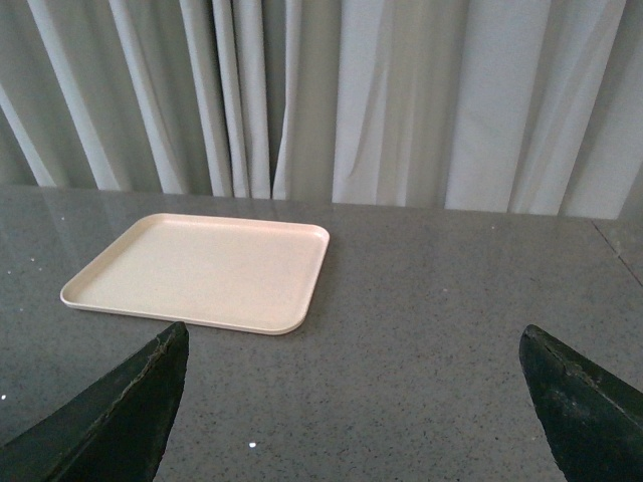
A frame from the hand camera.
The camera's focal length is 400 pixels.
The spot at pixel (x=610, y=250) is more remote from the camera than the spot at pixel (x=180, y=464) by 0.25 meters.
